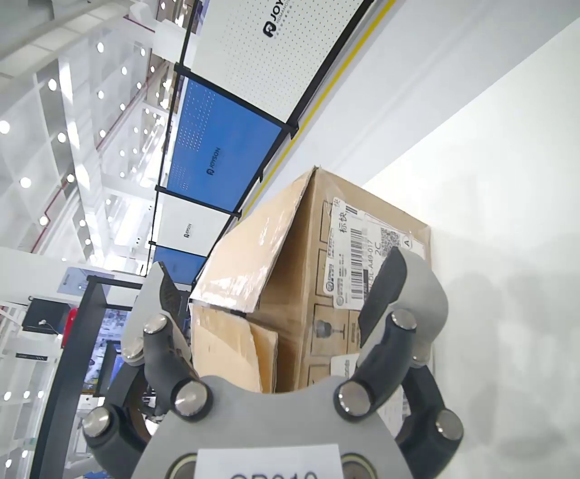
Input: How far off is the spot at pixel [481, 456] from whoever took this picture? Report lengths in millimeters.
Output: 156 mm
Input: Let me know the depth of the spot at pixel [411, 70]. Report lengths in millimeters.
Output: 1081 mm
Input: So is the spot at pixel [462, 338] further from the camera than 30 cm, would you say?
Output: No
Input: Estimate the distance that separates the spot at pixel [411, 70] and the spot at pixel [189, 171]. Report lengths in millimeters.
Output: 2306 mm
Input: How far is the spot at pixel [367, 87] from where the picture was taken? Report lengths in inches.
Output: 54.2 in
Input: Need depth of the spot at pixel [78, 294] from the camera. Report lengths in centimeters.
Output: 278.7 cm
